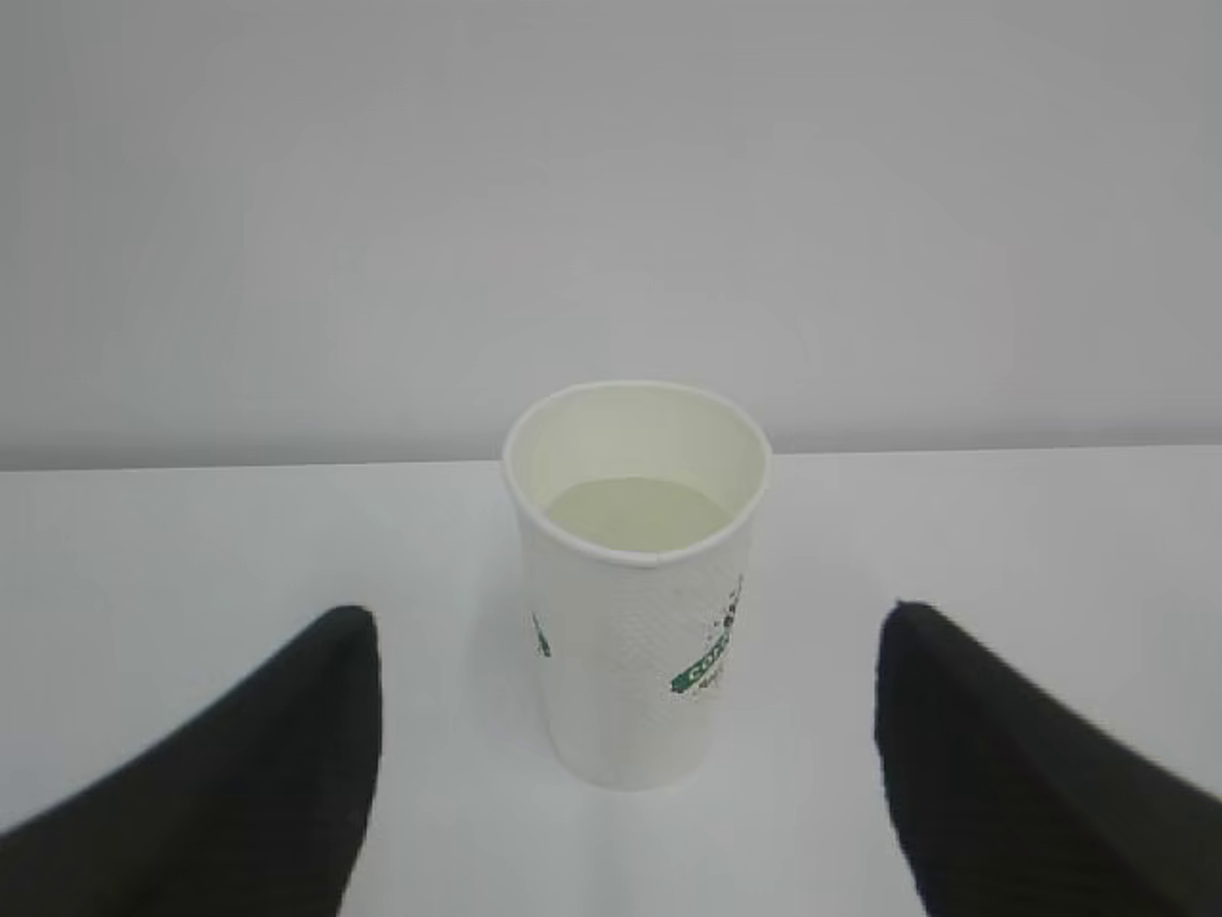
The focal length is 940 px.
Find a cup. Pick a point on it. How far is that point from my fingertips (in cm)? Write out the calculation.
Where the fingertips would meet: pixel (629, 674), depth ~ 12.0 cm
Cup: pixel (642, 572), depth ~ 23.8 cm
Forward = object depth - fingertip depth = 23.8 - 12.0 = 11.8 cm
Right of the fingertips ~ 0.6 cm
Down from the fingertips ~ 0.5 cm
Distance = sqrt(forward**2 + right**2 + down**2) = sqrt(11.8**2 + 0.6**2 + 0.5**2) = 11.8 cm
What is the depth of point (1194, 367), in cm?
49.2
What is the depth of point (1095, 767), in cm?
8.1
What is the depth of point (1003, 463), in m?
0.478
